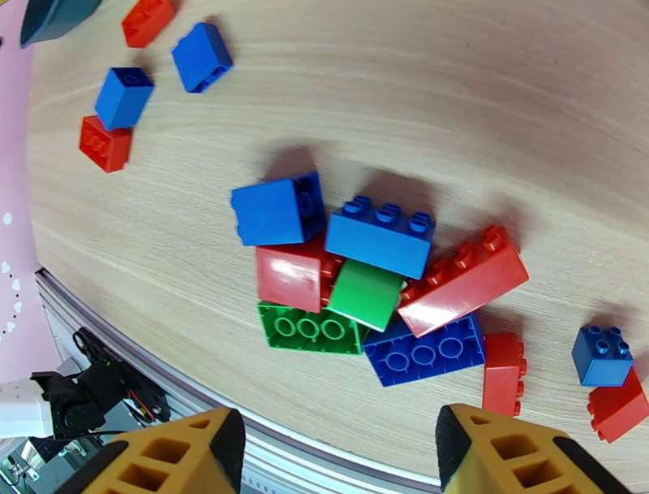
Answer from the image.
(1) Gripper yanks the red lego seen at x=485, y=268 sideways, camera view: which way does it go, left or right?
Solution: left
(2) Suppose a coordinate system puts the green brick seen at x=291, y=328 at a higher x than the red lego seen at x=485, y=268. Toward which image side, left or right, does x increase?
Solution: left
